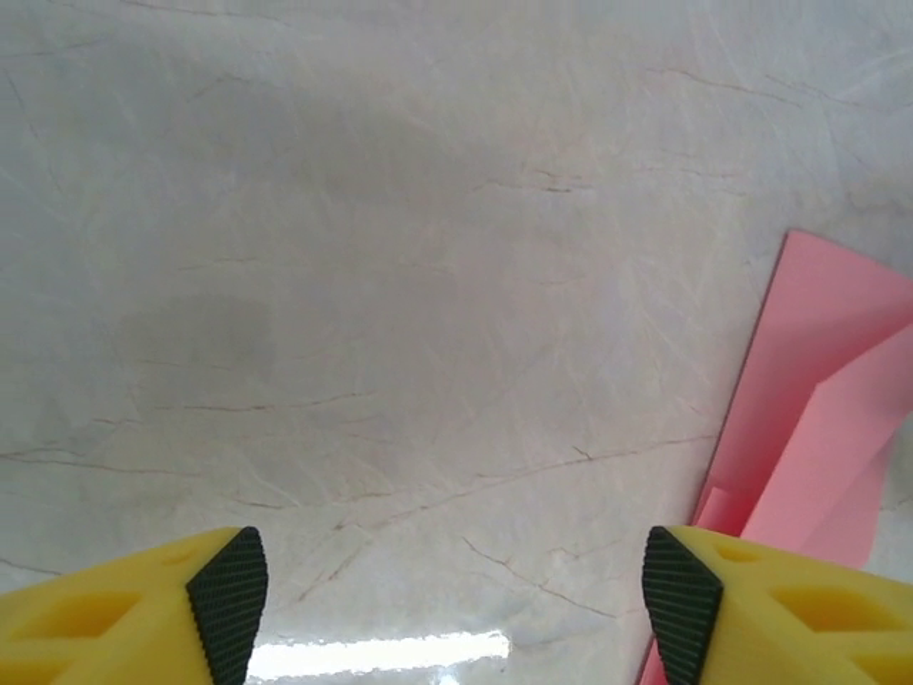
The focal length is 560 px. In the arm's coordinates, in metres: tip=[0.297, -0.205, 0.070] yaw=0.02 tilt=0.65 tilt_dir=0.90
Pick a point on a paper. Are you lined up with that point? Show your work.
Paper: pixel (822, 400)
Going straight down, the gripper lands at: (361, 491)
Offset right in the image ≈ 0.163 m
Offset up in the image ≈ 0.017 m
Image right, in the arm's axes = (cos(yaw), sin(yaw)) = (cos(0.02), sin(0.02)) = (1.000, 0.020)
Image up, in the arm's axes = (-sin(yaw), cos(yaw)) = (-0.020, 1.000)
Move = offset right × image right + offset up × image up = 0.163 × (1.000, 0.020) + 0.017 × (-0.020, 1.000) = (0.163, 0.020) m
Target = tip + move = (0.297, -0.205) + (0.163, 0.020) = (0.460, -0.185) m
Distance to move = √(0.163² + 0.020²) = 0.164 m
Lined up (within 0.02 m)? 0.164 ≥ 0.02, so no
